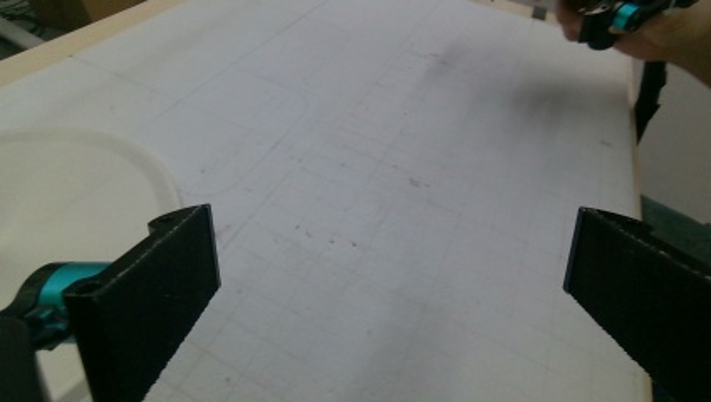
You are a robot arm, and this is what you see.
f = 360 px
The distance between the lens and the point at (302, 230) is 24.0 cm.
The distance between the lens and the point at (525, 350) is 20.3 cm.
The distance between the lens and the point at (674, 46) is 33.3 cm.
